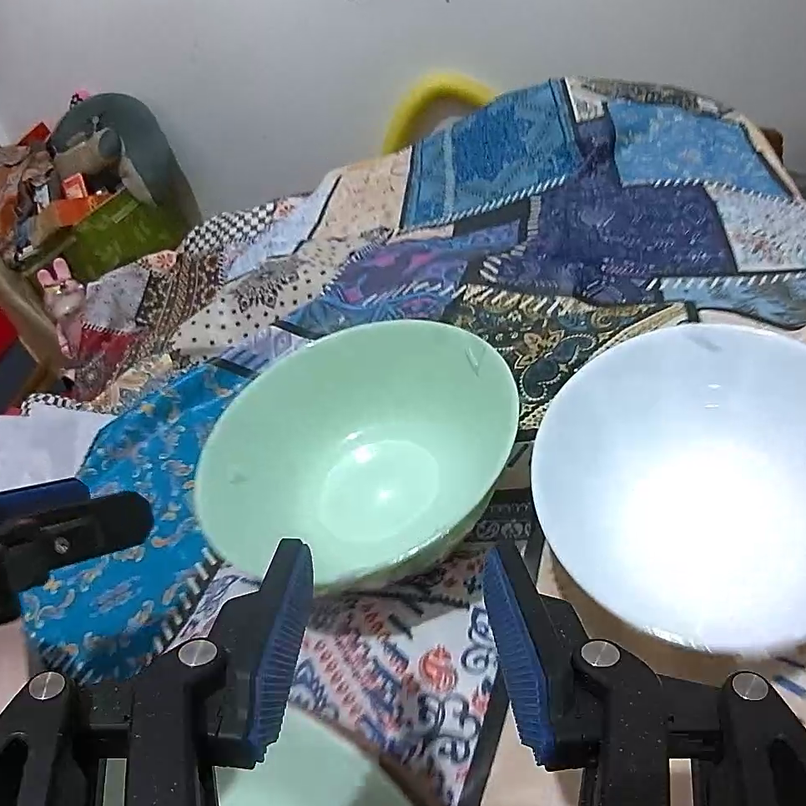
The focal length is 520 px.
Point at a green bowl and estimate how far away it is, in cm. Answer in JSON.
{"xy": [368, 448], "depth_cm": 26.8}
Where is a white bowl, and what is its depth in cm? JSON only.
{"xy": [721, 478], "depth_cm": 19.1}
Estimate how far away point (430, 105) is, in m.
1.243
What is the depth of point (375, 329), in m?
0.262
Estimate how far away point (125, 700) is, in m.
0.068
